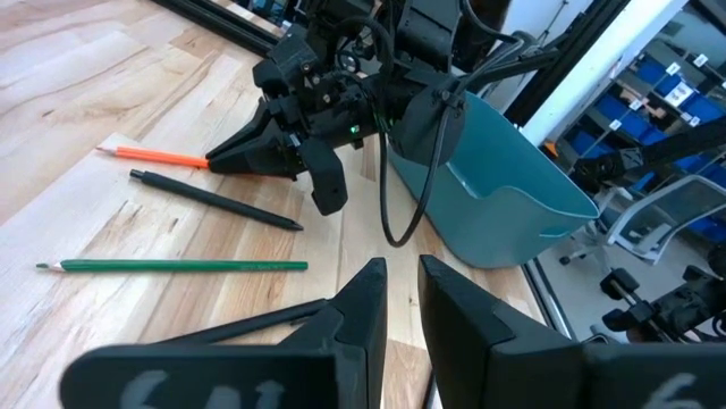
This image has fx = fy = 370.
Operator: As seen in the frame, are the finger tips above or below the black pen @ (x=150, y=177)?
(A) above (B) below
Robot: B
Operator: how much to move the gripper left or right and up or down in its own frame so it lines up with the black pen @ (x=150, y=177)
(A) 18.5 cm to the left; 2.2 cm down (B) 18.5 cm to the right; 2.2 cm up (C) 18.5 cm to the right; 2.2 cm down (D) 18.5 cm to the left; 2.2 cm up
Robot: A
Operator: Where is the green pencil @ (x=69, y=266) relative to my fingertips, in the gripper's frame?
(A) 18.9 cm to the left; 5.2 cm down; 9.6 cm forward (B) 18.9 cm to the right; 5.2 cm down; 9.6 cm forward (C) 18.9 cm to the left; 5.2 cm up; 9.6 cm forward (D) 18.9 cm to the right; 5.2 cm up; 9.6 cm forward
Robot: A
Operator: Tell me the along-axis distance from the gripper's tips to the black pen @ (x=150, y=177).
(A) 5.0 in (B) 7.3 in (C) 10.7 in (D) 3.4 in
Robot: B
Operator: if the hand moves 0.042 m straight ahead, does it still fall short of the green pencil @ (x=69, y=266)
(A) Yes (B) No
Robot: A
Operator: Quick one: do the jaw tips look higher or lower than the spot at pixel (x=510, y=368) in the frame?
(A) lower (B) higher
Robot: B
